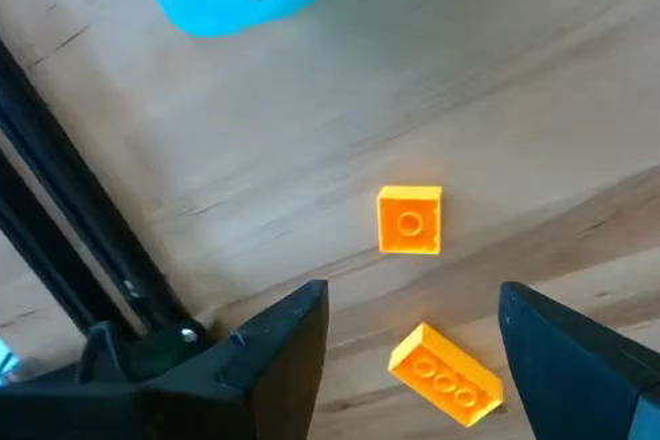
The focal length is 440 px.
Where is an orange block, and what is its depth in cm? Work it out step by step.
Pixel: (430, 365)
Edges: (402, 343), (492, 410)
Span in the image = sqrt((492 - 402)^2 + (410 - 343)^2) = 112 px
True span ≈ 6.8 cm
Depth = focal length * true span / span in the image = 440 * 6.8 / 112 = 26.7 cm
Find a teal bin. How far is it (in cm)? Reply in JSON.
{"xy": [213, 8], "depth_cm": 17.1}
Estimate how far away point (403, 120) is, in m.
0.231
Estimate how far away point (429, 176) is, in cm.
24.0
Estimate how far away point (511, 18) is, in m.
0.203
